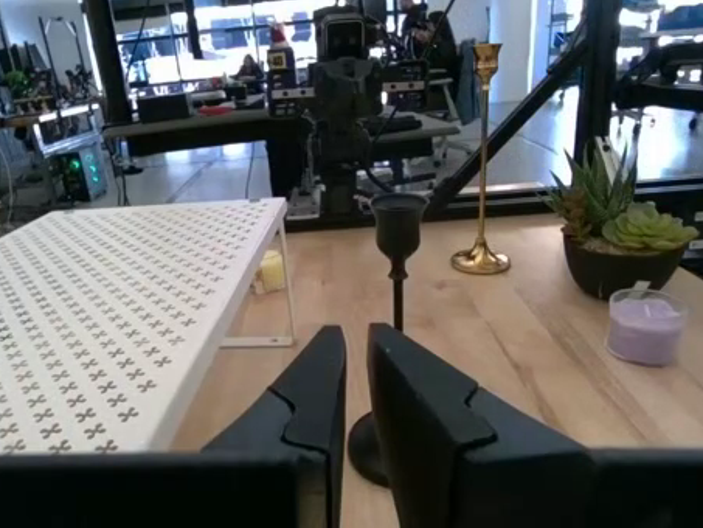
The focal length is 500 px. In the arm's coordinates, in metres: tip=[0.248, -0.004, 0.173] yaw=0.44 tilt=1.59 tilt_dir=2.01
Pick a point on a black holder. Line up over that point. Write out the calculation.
Black holder: pixel (398, 207)
Spot straight below the gripper: (362, 520)
Error right in the image ≈ 0.038 m
Error up in the image ≈ 0.161 m
Image right, in the arm's axes = (cos(yaw), sin(yaw)) = (cos(0.44), sin(0.44)) = (0.905, 0.426)
Image up, in the arm's axes = (-sin(yaw), cos(yaw)) = (-0.426, 0.905)
Move = error right * image right + error up * image up = 0.038 * (0.905, 0.426) + 0.161 * (-0.426, 0.905) = (-0.034, 0.162) m
Goal = tip + move = (0.248, -0.004) + (-0.034, 0.162) = (0.214, 0.158) m
Length of the move = sqrt((-0.034)^2 + 0.162^2) = 0.166 m
Lined up already (within 0.02 m)? 0.166 >= 0.02, so no
